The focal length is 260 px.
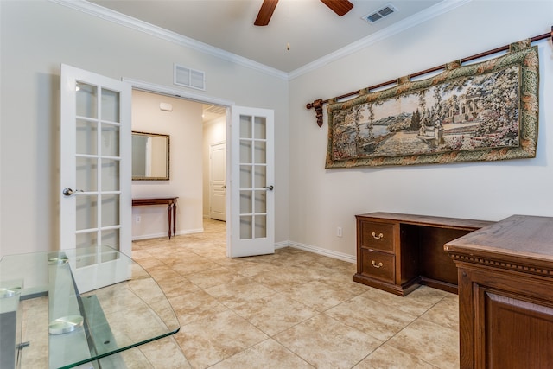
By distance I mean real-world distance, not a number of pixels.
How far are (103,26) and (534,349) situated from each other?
3.87 m

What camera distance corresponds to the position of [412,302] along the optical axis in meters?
2.25

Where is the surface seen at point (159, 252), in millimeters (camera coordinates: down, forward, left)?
(1005, 3859, 1724)

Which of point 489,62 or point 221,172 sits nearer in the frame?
point 489,62

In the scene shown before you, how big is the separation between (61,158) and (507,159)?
3.82m

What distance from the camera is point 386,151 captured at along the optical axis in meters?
2.99

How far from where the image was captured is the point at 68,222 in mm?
2344

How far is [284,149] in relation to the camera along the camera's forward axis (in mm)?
4227

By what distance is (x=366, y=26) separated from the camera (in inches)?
116

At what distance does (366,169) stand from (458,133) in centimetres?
102

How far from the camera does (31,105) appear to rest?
2344mm

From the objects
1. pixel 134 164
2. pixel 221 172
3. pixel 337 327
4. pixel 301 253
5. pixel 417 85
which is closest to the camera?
pixel 337 327

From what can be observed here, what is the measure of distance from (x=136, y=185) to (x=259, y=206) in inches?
101

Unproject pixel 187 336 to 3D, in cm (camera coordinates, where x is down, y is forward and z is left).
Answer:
(101, 175, 60)

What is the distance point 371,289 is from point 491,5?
2.78 meters

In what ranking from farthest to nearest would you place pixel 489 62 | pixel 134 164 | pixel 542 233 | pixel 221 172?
pixel 221 172
pixel 134 164
pixel 489 62
pixel 542 233

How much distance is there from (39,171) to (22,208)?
1.14 ft

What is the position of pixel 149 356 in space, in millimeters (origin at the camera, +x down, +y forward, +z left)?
(1014, 1546, 747)

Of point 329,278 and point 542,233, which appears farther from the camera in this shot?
point 329,278

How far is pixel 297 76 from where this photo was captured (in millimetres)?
4105

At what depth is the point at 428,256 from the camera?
2654 mm

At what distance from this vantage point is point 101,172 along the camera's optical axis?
2.64 meters

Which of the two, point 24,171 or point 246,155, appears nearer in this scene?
point 24,171
